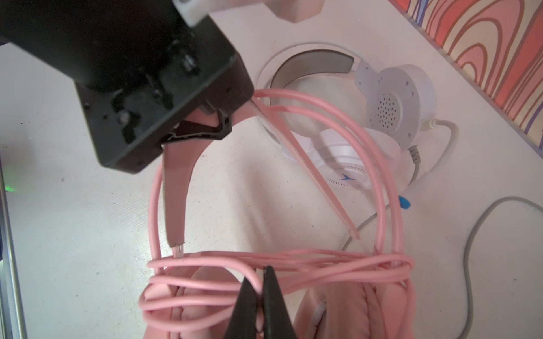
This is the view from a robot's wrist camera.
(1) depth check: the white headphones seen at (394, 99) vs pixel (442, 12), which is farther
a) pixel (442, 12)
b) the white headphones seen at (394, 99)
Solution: a
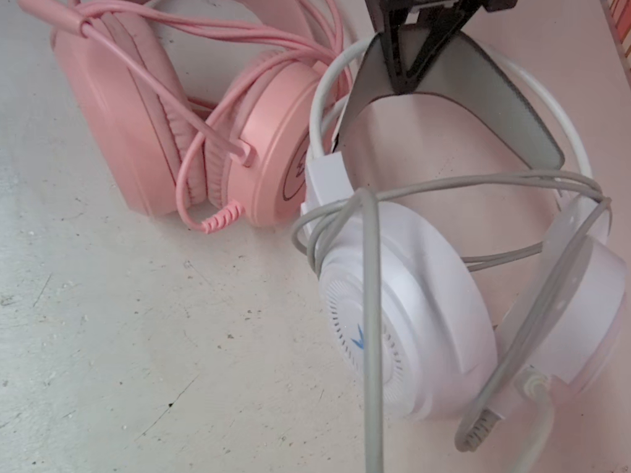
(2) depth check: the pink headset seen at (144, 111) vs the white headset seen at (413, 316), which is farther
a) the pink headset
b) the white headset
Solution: a
